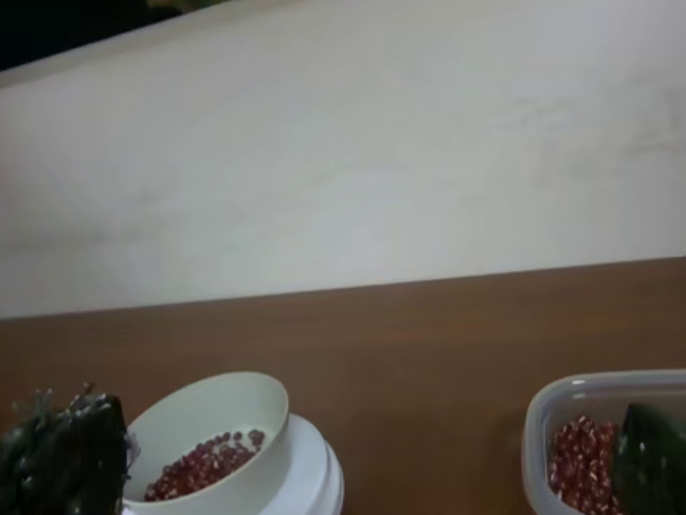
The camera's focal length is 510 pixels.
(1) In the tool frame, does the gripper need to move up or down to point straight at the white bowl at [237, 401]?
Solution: down
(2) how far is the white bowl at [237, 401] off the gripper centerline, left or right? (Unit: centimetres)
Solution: 10.9 cm to the left
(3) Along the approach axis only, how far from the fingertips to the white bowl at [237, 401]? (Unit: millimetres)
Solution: 229 mm
